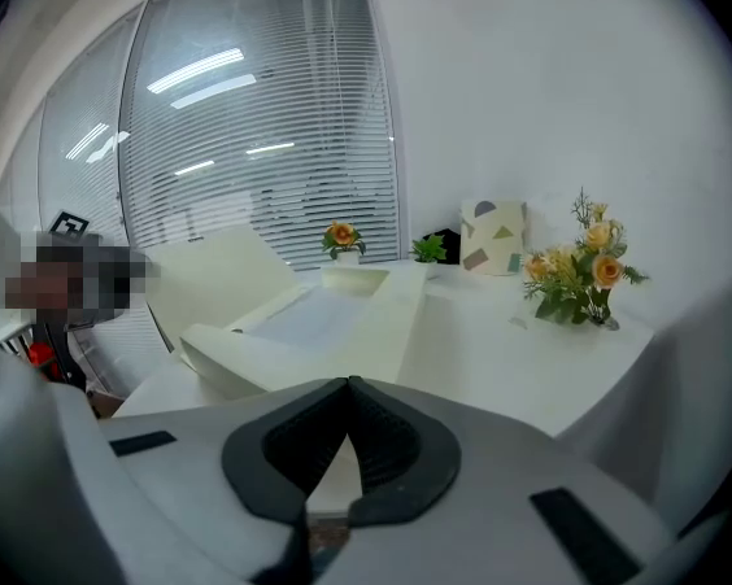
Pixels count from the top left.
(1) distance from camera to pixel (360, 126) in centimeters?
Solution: 51.7 centimetres
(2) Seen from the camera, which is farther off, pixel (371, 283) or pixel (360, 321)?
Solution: Pixel (371, 283)
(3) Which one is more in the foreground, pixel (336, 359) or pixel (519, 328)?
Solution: Pixel (336, 359)
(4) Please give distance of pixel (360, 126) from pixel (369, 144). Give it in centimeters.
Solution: 6.9 centimetres
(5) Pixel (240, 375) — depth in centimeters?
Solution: 12.9 centimetres
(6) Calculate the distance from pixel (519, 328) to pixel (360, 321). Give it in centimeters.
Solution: 23.4 centimetres
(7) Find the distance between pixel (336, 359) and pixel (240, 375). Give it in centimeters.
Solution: 7.6 centimetres
